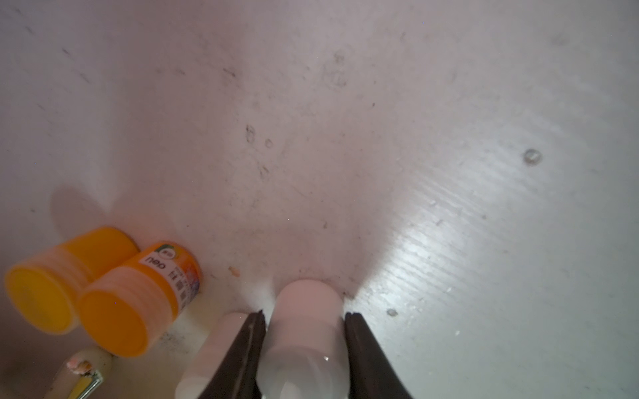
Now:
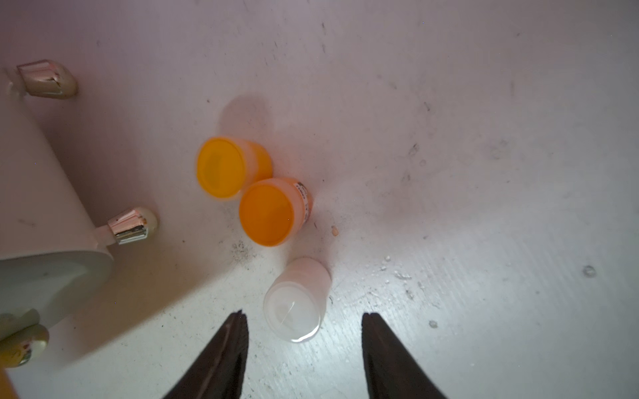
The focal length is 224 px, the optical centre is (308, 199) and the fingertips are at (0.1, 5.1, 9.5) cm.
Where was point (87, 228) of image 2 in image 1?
out of view
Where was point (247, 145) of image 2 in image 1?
[60, 252]
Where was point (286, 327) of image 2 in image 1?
out of view
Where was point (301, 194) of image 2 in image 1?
[155, 267]
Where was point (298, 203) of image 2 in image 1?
[145, 287]
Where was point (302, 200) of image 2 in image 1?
[157, 274]
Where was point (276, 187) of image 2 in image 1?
[98, 290]
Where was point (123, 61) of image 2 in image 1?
out of view
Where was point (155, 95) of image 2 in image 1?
out of view
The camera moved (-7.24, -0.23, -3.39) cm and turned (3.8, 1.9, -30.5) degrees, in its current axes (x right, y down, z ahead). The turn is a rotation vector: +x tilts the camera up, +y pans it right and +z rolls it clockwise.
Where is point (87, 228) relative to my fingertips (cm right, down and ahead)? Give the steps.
Same point in image 1: out of view, so can't triangulate
Estimated depth: about 14.4 cm
Right of the camera = (x - centre x) * depth / focal length = (87 - 308) * 14.4 / 224 = -14.2 cm
Down from the camera = (y - centre y) * depth / focal length = (228 - 199) * 14.4 / 224 = 1.9 cm
Offset = (right, down, depth) - fingertips = (-14.2, 1.9, 14.4) - (0.1, 5.1, 9.5) = (-14.3, -3.2, 4.9) cm
Between the fingers? no
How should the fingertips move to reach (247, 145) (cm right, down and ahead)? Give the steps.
Same point in image 1: (60, 252)
Lens distortion: small
Without the rotation = (60, 252) rotated by (-3.8, -1.9, 30.5) degrees = (47, 128)
Parallax in x = 47 - 247 = -200 px
Pixels from centre = 47 - 308 = -261 px
Depth = (focal length * move right - pixels from centre * move ahead) / parallax = (224 * (-7.24) - (-261) * (-3.39)) / (-200) = (-1621.76 - 884.79) / (-200) = -2506.55 / (-200) = 12.5 cm
Right of the camera: about -3.4 cm
Down from the camera: about -2.8 cm
Offset = (right, down, depth) - fingertips = (-3.4, -2.8, 12.5) - (0.1, 5.1, 9.5) = (-3.5, -7.9, 3.0) cm
Between the fingers? no
